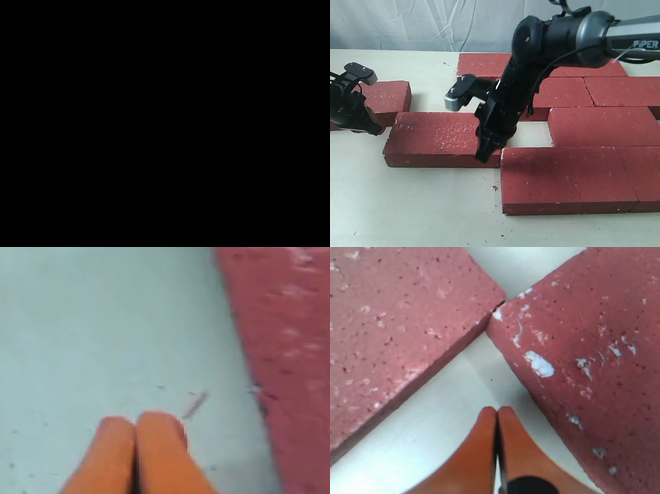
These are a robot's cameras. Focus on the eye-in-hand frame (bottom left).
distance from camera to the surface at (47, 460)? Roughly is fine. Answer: ~21 centimeters
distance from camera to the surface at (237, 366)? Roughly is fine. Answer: ~20 centimeters
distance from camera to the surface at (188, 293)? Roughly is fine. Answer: ~20 centimeters
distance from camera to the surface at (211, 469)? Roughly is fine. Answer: ~20 centimeters
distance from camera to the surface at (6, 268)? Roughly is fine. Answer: ~21 centimeters
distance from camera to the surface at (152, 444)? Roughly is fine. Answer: ~10 centimeters
